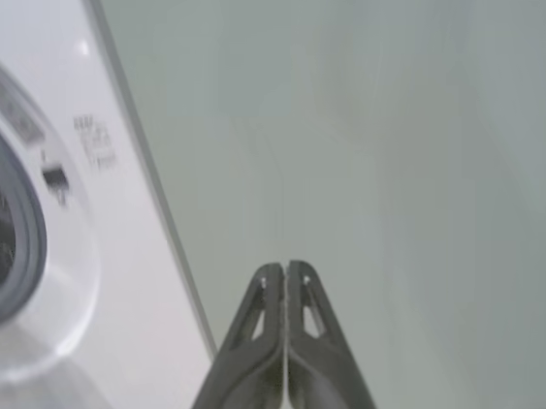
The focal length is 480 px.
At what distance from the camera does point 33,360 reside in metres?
0.594

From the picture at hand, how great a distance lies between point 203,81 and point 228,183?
9.7 cm

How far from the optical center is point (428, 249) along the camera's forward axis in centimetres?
47.7

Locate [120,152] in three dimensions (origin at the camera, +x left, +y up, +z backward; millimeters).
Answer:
(143, 47, -450)

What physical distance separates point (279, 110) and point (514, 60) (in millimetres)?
204

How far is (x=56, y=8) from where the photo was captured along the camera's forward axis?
1.310 feet

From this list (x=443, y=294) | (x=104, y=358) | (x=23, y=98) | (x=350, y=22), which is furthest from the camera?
(x=104, y=358)

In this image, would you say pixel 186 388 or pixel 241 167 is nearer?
pixel 241 167

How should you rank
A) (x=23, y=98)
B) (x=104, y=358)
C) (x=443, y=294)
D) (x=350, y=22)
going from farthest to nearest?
(x=104, y=358) > (x=443, y=294) > (x=23, y=98) > (x=350, y=22)

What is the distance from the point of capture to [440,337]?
524 millimetres

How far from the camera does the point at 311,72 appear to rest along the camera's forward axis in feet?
1.344

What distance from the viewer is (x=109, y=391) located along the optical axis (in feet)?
1.935

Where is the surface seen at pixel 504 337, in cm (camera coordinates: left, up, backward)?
(-26.0, -15.1, -52.1)

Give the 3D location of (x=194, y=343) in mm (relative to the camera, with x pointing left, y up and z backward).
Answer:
(91, -162, -547)

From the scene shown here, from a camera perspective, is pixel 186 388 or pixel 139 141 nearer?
pixel 139 141

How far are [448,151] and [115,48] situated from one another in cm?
30.8

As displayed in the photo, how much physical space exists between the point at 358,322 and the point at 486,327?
0.142 m

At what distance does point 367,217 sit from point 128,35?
270mm

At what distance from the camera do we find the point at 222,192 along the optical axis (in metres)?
0.462

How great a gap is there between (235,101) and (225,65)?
3.1cm

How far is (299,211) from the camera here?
46.6 cm

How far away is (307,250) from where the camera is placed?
485 mm
